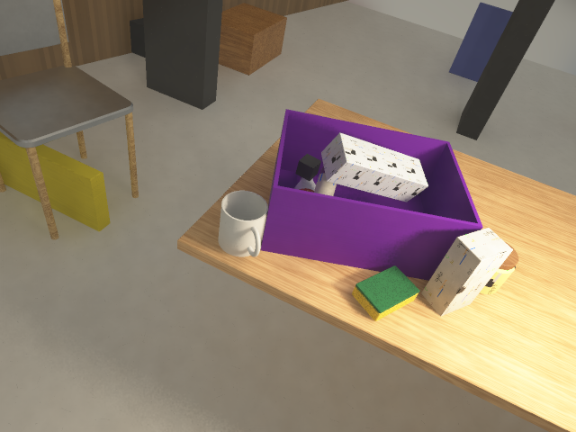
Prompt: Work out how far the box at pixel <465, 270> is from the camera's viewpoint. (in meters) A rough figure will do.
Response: 0.8 meters.

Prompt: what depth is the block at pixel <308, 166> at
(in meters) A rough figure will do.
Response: 1.0 meters.

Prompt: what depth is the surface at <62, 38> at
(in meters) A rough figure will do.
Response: 1.7 meters.

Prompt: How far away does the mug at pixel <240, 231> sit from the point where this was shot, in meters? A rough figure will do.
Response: 0.8 meters.

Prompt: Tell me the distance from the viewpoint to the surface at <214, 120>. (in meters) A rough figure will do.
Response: 2.5 meters.

